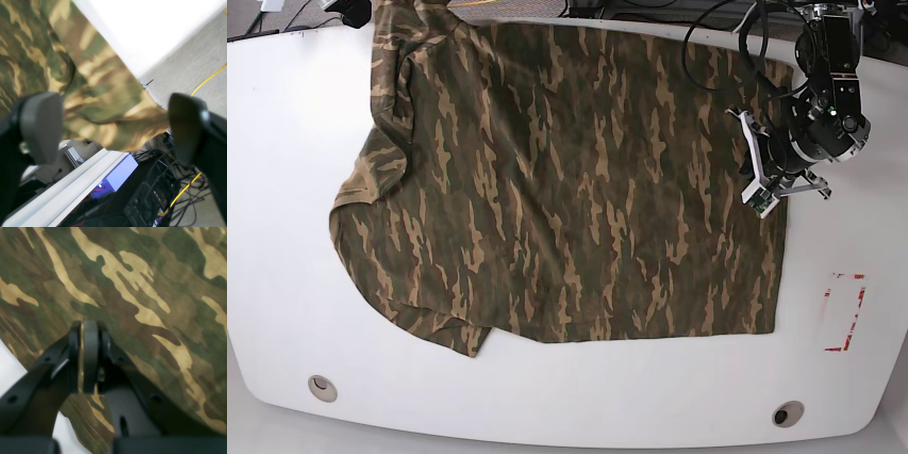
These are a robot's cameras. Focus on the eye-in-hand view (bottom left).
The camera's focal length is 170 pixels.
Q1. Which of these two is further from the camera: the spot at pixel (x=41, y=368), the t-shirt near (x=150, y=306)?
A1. The t-shirt near (x=150, y=306).

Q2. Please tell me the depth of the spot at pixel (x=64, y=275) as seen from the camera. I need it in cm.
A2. About 17.6 centimeters from the camera.

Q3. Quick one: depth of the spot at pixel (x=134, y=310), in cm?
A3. 18.2 centimeters or so.

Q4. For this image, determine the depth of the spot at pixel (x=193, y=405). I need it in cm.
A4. 18.9 centimeters from the camera.

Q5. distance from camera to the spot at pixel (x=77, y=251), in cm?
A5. Roughly 17.3 centimeters.

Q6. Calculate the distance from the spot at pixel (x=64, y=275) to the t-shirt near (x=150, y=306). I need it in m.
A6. Roughly 0.095 meters.

